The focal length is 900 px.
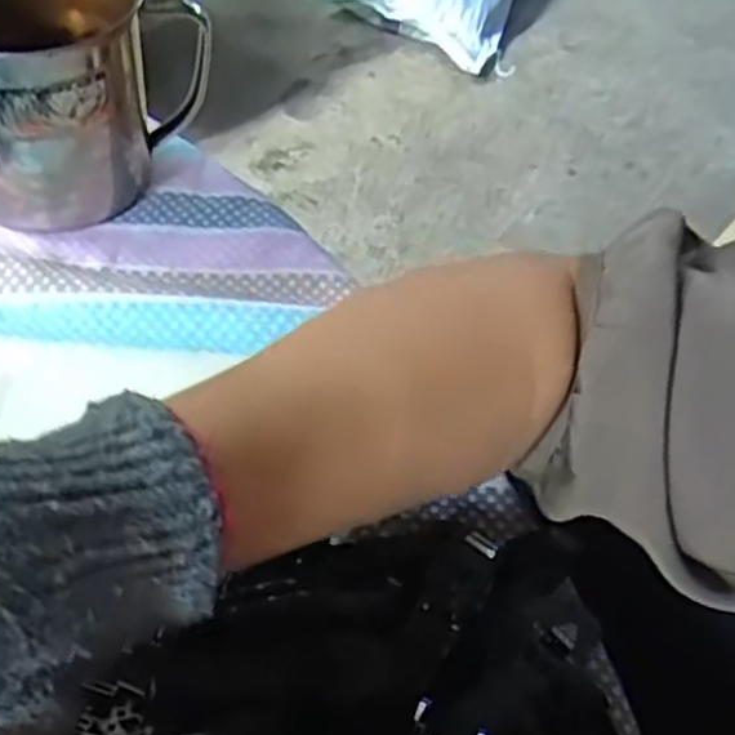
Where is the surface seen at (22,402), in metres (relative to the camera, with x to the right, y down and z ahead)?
(-0.133, 0.014, 0.333)

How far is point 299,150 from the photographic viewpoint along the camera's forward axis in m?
1.869

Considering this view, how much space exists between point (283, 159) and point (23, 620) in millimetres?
1746

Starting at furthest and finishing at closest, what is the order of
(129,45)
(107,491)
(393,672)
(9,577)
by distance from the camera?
(129,45) → (393,672) → (107,491) → (9,577)

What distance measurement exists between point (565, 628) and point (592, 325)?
9.1 centimetres

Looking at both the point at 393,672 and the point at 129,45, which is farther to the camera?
the point at 129,45

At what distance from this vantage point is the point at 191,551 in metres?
0.189

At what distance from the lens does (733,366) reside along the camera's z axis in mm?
269

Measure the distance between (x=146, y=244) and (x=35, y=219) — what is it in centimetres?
5.4

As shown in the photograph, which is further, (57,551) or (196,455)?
(196,455)

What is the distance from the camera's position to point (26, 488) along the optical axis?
0.534ft

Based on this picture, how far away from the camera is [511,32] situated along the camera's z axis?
2.188 m

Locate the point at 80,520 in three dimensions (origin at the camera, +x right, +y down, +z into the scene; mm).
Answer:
(-56, 30, 167)

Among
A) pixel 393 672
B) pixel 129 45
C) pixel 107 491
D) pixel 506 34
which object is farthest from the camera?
pixel 506 34

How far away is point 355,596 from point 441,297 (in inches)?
3.69

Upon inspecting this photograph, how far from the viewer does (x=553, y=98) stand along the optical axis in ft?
6.654

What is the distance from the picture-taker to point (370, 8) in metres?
2.105

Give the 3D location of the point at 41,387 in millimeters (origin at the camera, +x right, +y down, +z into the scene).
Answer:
(-127, 8, 337)

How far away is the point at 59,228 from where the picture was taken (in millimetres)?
402

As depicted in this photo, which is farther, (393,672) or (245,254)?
(245,254)

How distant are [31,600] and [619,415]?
183 millimetres

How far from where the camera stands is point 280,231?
0.413 meters

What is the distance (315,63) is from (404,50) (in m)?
0.248
